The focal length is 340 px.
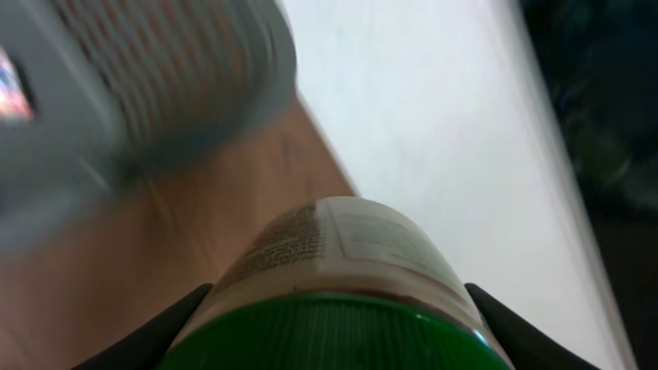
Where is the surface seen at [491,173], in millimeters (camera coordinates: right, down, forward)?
(274, -21, 568)

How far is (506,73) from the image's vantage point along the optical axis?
47.4 centimetres

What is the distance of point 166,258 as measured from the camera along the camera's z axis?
1.378 ft

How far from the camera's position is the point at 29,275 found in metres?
0.324

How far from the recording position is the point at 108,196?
387mm

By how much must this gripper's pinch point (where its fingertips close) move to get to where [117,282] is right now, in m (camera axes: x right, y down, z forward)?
(-0.242, 0.076, 0.281)

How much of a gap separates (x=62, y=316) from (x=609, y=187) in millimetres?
759

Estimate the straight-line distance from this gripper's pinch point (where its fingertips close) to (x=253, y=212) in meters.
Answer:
0.451

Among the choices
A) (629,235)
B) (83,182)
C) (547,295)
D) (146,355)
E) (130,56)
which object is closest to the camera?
(146,355)

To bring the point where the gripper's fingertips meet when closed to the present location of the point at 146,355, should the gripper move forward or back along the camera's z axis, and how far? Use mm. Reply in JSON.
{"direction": "back", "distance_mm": 33}

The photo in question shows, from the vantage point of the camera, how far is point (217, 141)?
0.507m

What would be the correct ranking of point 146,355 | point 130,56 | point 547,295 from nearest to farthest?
point 146,355 < point 130,56 < point 547,295

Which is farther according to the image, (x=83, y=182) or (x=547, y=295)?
(x=547, y=295)

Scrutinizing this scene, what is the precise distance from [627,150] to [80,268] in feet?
2.413

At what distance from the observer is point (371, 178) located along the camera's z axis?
0.695m

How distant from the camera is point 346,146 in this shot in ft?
2.230

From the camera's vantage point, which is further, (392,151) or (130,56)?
(392,151)

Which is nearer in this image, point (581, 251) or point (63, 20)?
point (63, 20)

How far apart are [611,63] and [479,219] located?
0.311m

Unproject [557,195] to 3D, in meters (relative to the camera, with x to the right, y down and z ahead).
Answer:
(0.369, 0.017, 0.539)

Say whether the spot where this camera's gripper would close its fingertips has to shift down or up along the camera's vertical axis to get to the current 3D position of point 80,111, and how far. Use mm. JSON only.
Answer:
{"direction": "up", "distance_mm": 111}

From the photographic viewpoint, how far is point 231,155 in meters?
0.520

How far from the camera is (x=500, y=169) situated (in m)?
0.558

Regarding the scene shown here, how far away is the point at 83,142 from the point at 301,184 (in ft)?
1.133

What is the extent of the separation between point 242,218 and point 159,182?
0.129 m

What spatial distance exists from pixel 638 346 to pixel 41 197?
40.96 inches

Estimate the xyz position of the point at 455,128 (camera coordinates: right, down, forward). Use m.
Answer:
(0.206, -0.094, 0.553)
